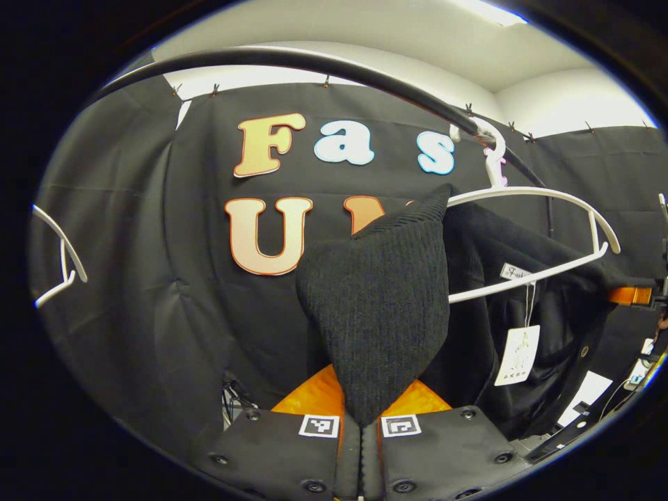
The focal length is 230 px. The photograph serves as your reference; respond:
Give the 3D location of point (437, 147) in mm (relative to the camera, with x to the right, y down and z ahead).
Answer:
(429, -508, 788)

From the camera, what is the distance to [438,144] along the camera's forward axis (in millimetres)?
787

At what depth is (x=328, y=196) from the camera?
78.3 cm

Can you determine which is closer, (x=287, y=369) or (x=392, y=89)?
(x=392, y=89)

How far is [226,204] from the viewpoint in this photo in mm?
754

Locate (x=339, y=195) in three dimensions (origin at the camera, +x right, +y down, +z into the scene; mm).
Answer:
(18, -224, 784)

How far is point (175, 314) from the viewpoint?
64.1 centimetres

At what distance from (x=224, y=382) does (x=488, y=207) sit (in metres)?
1.450

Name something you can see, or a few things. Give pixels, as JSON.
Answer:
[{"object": "black knit garment", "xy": [379, 306]}, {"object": "white hanger", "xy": [555, 197]}, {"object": "black rail", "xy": [306, 61]}]

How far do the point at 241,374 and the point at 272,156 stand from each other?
1.089 m

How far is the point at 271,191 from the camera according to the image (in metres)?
0.772

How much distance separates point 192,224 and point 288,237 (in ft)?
1.323

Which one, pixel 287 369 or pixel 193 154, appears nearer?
pixel 193 154

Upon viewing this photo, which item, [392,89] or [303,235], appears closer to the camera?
[392,89]

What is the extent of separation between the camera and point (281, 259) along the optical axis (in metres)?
0.786

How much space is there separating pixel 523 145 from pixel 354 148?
3.518 ft

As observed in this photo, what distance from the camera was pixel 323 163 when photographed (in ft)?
2.560

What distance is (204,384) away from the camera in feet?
2.119
